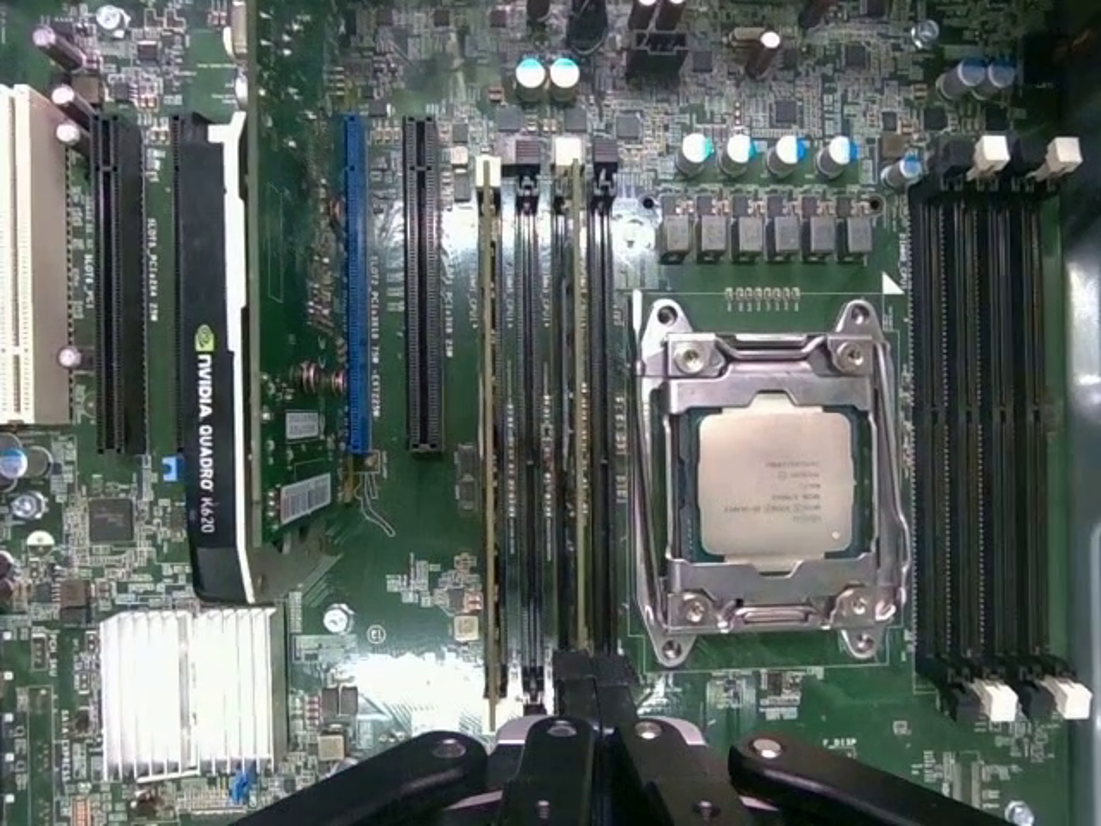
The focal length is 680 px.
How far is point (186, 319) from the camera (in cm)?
11.9
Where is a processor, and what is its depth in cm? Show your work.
Location: (773, 487)
Opposite edges: (776, 394), (776, 570)
Span in pixels = 570 - 394 = 176 px
Physical span ≈ 4.9 cm
Depth = focal length * physical span / span in pixels = 680 * 4.9 / 176 = 18.9 cm
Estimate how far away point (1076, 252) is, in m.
0.20
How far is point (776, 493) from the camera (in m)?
0.19
